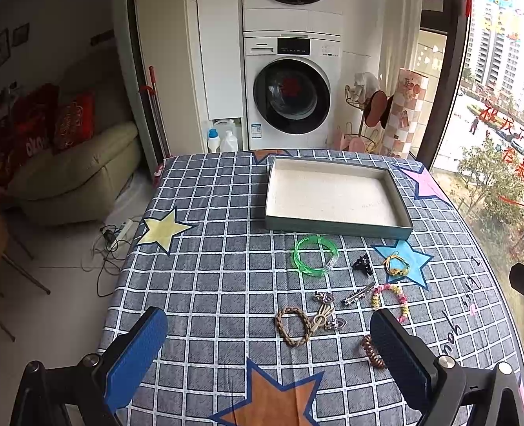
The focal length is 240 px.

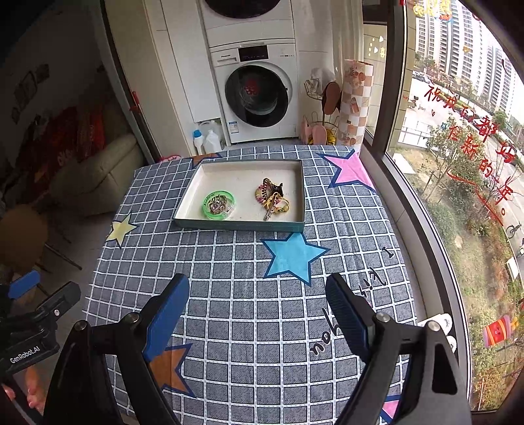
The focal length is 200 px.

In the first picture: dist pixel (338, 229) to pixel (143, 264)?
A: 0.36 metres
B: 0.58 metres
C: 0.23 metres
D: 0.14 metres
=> A
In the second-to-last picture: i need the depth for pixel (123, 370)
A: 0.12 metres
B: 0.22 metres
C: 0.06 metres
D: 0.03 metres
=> C
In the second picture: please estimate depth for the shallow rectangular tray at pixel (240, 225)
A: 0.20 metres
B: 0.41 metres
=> B
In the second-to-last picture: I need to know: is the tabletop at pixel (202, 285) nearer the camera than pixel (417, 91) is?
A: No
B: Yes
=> B
